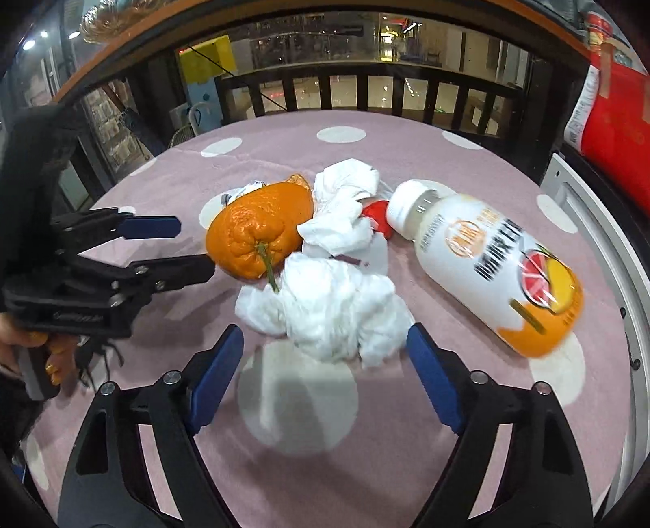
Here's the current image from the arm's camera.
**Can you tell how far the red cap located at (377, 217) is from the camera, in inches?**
I'd estimate 6.7 inches.

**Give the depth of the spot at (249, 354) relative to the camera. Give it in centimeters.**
I'd estimate 14.2 centimeters.

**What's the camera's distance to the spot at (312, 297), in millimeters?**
126 millimeters or so.

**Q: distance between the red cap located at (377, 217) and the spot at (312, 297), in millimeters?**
approx 78 millimeters

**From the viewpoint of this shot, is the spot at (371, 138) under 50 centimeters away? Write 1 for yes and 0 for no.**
1

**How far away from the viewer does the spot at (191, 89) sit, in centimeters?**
76.8 centimeters or so.

